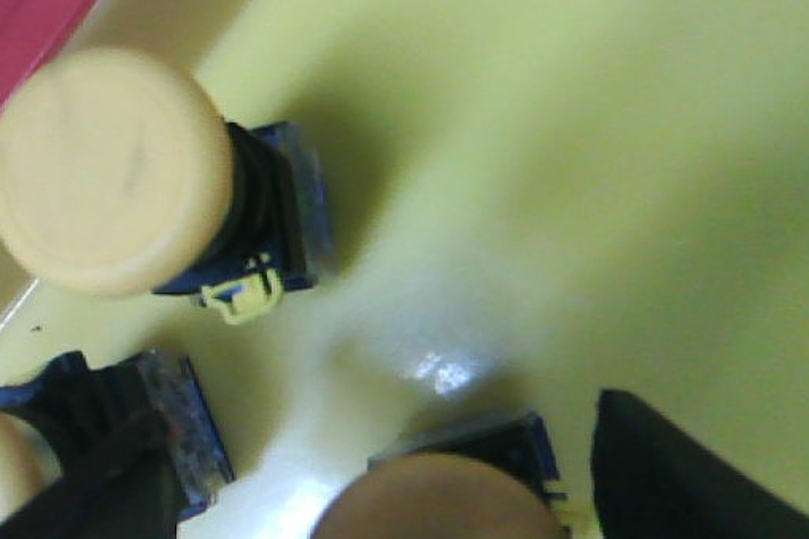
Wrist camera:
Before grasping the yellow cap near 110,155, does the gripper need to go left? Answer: Yes.
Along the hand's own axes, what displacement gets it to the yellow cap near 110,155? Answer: Left by 1.6 inches, then up by 1.7 inches, then forward by 0.5 inches.
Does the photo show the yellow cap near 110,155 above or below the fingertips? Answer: Above.
